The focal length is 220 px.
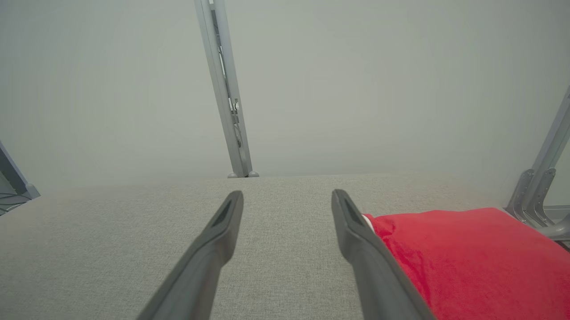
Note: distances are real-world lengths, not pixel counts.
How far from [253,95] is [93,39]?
529mm

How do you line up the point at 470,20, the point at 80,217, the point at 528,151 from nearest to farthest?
1. the point at 80,217
2. the point at 470,20
3. the point at 528,151

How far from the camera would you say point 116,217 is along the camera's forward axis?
1.329 feet

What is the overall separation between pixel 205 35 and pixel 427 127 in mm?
726

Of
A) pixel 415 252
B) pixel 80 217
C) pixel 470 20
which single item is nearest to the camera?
pixel 415 252

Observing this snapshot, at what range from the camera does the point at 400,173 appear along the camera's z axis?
0.49m

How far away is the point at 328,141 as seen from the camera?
73.8cm

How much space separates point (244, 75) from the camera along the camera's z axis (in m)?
0.68

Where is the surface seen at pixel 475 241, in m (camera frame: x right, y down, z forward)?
(0.200, 0.068, 0.225)

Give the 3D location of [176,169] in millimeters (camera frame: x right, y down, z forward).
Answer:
(-420, -28, 845)

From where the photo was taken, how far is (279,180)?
1.610ft

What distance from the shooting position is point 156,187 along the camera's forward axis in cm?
52.0

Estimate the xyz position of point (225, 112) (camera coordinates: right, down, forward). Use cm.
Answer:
(-19.8, -21.3, 73.0)

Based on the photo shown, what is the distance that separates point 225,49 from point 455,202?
0.69 metres

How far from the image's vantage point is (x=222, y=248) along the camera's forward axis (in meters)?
0.08

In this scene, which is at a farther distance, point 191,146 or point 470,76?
point 191,146

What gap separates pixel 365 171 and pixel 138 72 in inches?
32.18

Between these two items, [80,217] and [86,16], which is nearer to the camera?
[80,217]

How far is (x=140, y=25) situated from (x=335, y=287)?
2.763 feet

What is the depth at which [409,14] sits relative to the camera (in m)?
0.56

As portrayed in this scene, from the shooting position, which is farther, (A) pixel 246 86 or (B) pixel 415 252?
(A) pixel 246 86

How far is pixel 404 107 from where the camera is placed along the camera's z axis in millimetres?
662

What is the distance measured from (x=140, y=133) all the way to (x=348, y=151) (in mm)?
745
